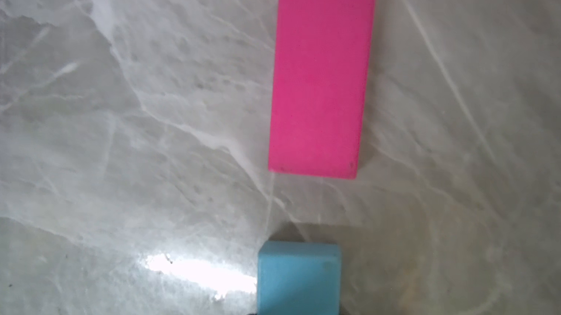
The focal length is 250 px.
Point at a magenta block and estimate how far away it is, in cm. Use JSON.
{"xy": [321, 72], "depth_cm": 7.4}
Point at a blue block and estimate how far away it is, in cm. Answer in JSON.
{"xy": [298, 274], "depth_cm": 8.5}
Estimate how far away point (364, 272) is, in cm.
9.6
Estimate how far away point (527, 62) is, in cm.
8.2
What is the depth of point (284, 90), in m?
0.08
